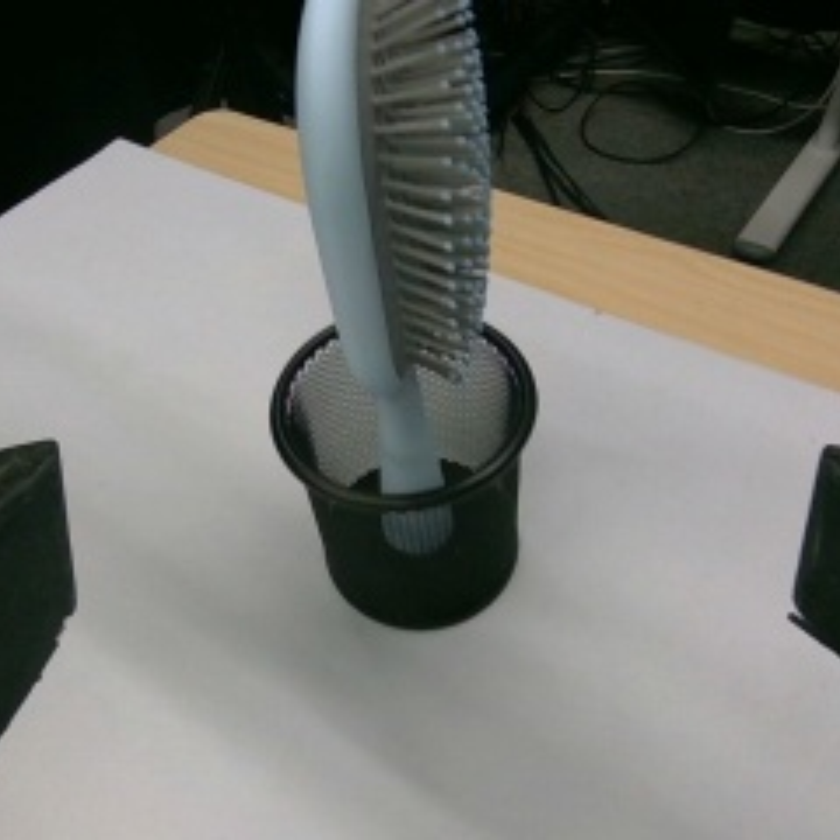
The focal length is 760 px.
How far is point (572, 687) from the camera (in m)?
0.28
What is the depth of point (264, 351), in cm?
42.0
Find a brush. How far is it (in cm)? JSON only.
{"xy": [393, 113], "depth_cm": 16.8}
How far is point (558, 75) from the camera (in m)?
1.83
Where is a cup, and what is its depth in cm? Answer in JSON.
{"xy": [418, 589], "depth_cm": 28.3}
